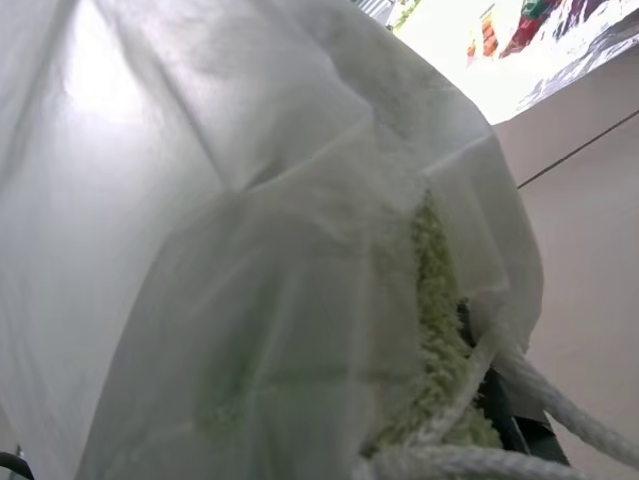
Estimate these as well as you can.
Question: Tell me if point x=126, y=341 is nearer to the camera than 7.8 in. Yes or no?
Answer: Yes

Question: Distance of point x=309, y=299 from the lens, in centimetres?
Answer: 8

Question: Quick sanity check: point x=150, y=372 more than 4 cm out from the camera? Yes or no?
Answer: Yes

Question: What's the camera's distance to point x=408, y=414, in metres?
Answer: 0.08

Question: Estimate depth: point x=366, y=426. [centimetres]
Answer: 8

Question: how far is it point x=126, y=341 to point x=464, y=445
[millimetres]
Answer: 67

